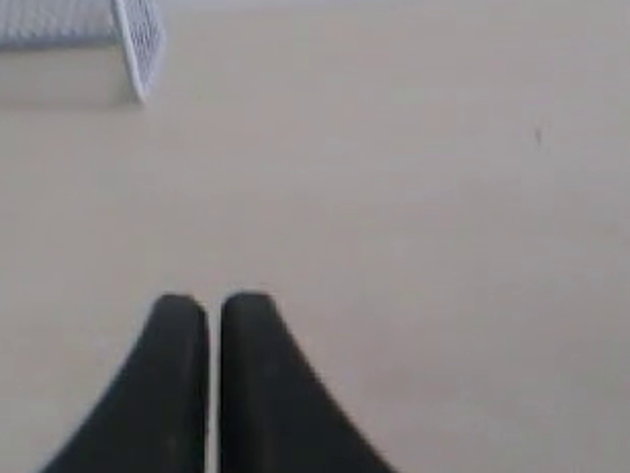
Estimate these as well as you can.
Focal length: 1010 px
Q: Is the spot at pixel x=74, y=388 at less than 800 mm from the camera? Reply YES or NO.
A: YES
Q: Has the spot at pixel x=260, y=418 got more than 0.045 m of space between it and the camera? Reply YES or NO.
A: YES
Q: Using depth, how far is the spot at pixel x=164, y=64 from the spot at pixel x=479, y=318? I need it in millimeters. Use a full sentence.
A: Measured in 3D, the distance from the spot at pixel x=164, y=64 to the spot at pixel x=479, y=318 is 320 mm.
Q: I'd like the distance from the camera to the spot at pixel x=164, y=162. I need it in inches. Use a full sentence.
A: In camera coordinates, the spot at pixel x=164, y=162 has a depth of 23 in.
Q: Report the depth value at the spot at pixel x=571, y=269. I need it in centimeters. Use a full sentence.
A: In this image, the depth of the spot at pixel x=571, y=269 is roughly 48 cm.
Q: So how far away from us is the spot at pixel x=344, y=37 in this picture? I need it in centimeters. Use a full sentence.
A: The spot at pixel x=344, y=37 sits 68 cm from the camera.
